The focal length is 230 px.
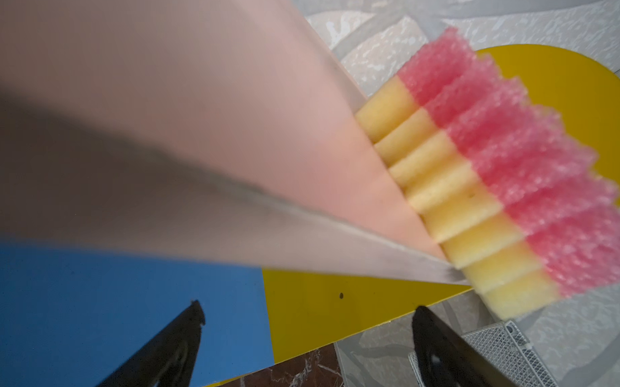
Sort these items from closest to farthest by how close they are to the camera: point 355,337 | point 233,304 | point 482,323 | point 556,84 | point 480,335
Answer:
point 556,84 → point 233,304 → point 480,335 → point 482,323 → point 355,337

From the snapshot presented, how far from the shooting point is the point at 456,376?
7.0 centimetres

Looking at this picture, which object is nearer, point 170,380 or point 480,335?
point 170,380

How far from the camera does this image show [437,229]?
70mm

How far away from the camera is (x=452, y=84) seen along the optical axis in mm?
70

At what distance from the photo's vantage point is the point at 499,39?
0.310 m

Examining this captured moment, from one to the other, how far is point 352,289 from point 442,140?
8.42 inches

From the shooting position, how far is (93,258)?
0.700 ft

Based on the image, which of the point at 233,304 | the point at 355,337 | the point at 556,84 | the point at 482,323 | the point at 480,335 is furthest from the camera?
the point at 355,337

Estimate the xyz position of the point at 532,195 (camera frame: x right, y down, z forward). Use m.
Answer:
(0.060, 0.000, 0.062)

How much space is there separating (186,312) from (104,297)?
19.0 centimetres

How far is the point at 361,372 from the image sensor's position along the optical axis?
1.987 feet

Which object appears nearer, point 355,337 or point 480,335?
point 480,335

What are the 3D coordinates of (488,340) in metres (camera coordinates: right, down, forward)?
(0.320, 0.247, 0.416)

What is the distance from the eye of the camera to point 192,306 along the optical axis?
3.59 inches

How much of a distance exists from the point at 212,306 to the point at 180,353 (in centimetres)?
21.8

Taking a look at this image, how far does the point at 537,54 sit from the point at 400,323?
1.852ft

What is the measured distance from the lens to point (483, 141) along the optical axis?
0.212 feet

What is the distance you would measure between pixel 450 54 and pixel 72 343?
298 mm

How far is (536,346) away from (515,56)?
49.1cm

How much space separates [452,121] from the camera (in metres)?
0.069

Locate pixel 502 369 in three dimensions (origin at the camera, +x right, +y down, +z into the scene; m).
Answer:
(0.335, 0.288, 0.406)
